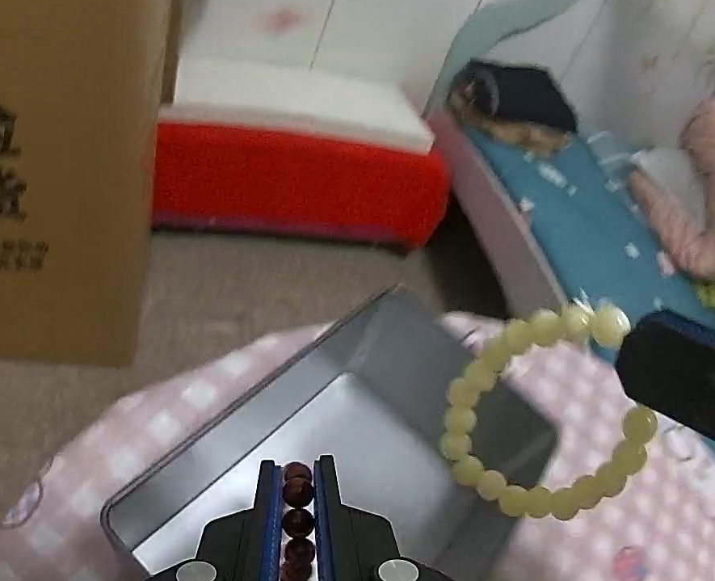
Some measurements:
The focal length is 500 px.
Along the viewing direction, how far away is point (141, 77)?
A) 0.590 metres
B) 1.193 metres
A
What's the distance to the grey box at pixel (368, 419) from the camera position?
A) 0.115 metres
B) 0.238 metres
B
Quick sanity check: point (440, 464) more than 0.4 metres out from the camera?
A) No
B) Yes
A
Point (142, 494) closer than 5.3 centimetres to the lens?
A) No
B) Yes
A
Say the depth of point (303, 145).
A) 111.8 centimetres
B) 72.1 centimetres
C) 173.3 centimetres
A
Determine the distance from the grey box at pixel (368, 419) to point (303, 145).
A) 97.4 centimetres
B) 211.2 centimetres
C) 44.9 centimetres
A
